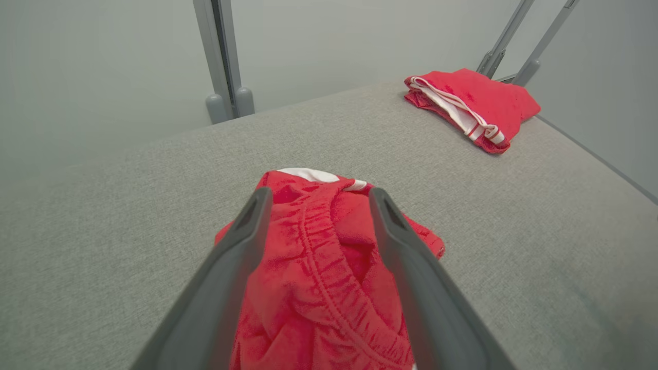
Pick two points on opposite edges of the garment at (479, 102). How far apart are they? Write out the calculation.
True size ≈ 16.0 cm
Opposite edges: (431, 72), (519, 128)
Size in the image = √((519 - 431)² + (128 - 72)²) = 104 px
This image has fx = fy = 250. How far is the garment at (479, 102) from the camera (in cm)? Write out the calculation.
Distance from the camera = focal length · true size / size in the image = 250 · 16.0 / 104 = 38.5 cm
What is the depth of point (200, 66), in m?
0.50
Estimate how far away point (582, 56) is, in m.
0.75
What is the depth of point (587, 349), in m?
0.20
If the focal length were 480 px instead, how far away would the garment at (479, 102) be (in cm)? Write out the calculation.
Distance from the camera = focal length · true size / size in the image = 480 · 16.0 / 104 = 73.8 cm
